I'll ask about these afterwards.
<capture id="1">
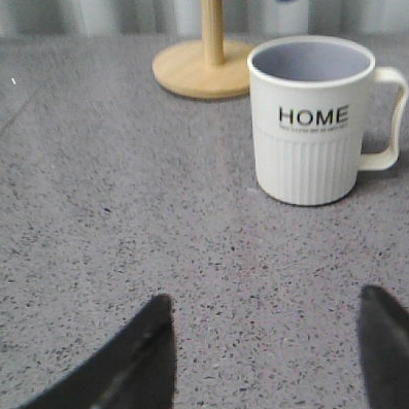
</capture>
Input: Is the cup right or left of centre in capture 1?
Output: Right
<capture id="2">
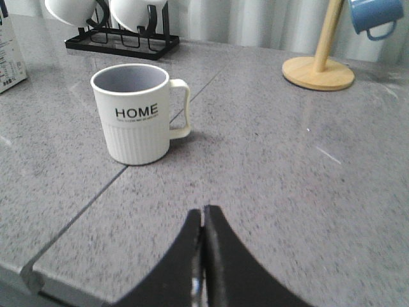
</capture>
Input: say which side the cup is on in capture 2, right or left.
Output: Left
